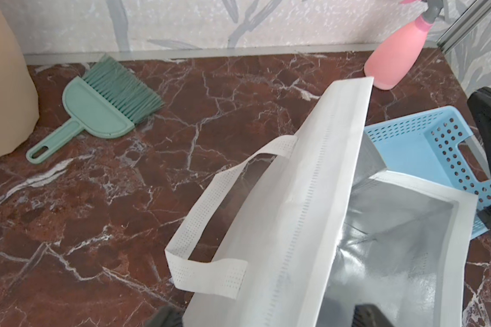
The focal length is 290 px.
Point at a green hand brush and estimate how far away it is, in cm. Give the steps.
Pixel: (106, 99)
Endpoints: (64, 89), (100, 137)
Size in pixels = √((100 - 64)² + (137 - 89)²) = 60 px
Actual size ≈ 9.5 cm
Distance = focal length · actual size / size in pixels = 290 · 9.5 / 60 = 45.9 cm
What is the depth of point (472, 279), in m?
0.519
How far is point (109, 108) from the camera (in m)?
0.460
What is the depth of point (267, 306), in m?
0.155
